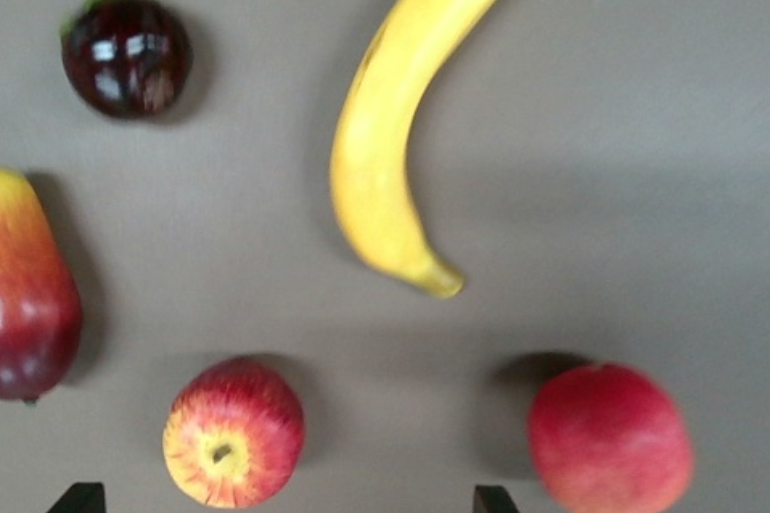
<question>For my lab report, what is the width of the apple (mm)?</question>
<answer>73 mm</answer>
